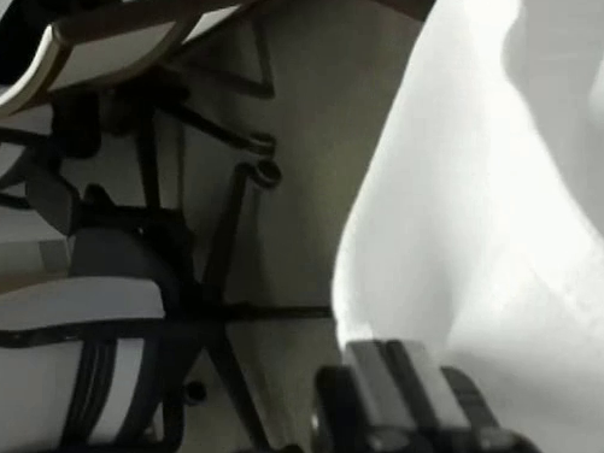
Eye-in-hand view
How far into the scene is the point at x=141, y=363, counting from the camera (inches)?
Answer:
Roughly 58.2 inches from the viewpoint.
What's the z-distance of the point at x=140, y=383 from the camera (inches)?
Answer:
Roughly 59.0 inches.
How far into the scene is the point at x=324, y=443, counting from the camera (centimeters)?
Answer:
The depth is 14.1 centimeters.
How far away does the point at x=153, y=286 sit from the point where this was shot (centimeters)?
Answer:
Approximately 149.7 centimeters.
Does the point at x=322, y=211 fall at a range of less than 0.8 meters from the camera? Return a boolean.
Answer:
false
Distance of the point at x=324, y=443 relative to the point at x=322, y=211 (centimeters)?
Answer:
Roughly 166.7 centimeters.
